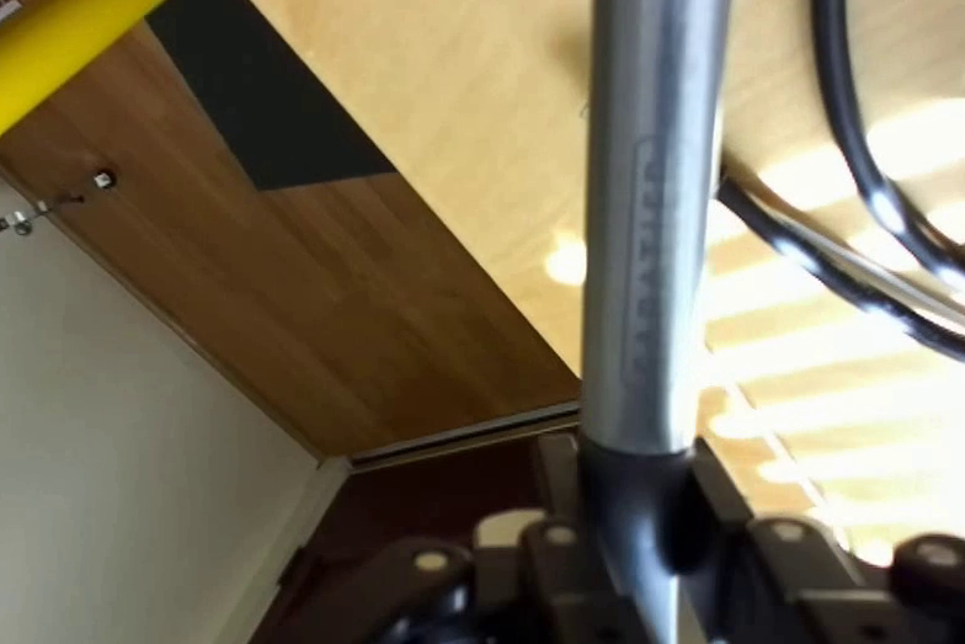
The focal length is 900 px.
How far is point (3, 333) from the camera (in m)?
1.694
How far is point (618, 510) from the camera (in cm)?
14.9
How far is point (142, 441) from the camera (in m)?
1.854
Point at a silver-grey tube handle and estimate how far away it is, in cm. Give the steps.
Position in the image: (656, 219)
Endpoints: (587, 193), (713, 197)
Apparent size = √((713 - 587)² + (197 - 193)²) = 126 px
Real size ≈ 1.9 cm
Depth = focal length · real size / apparent size = 900 · 1.9 / 126 = 13.6 cm
